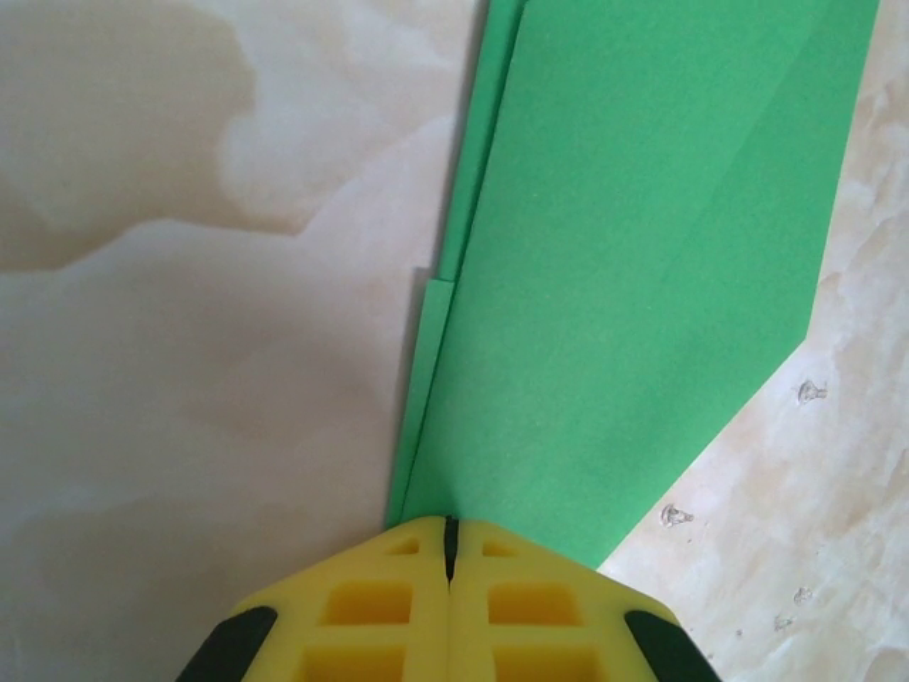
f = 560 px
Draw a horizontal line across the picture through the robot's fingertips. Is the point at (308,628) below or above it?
below
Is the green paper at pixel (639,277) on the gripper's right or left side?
right
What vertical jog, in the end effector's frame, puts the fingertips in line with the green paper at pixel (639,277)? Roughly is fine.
up: 0.04 meters
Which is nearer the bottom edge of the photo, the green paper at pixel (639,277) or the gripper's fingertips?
the gripper's fingertips
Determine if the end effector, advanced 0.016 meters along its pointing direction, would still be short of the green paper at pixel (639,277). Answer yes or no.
yes
